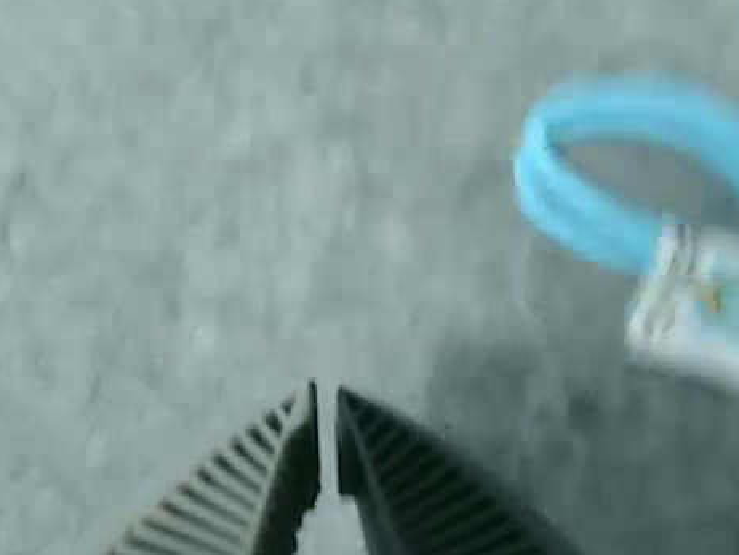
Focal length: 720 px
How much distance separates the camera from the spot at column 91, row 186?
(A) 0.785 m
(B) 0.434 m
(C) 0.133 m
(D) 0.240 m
(D)
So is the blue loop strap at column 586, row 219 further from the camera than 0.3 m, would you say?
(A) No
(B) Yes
(A)
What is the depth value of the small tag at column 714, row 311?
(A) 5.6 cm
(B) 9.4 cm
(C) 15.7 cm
(C)
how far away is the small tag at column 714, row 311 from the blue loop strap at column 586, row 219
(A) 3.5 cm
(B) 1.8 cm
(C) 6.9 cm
(A)
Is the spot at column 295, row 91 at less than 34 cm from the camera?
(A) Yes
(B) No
(A)
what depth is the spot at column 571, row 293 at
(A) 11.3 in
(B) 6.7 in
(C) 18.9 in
(B)
